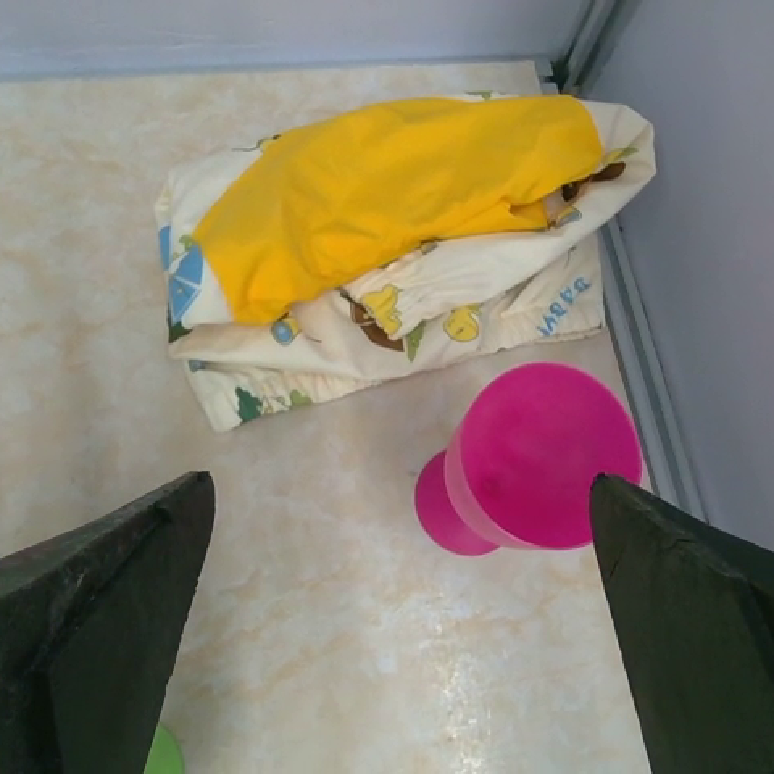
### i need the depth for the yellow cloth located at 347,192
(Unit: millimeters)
432mm, roughly.

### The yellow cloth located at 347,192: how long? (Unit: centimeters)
It's 27.3cm long.

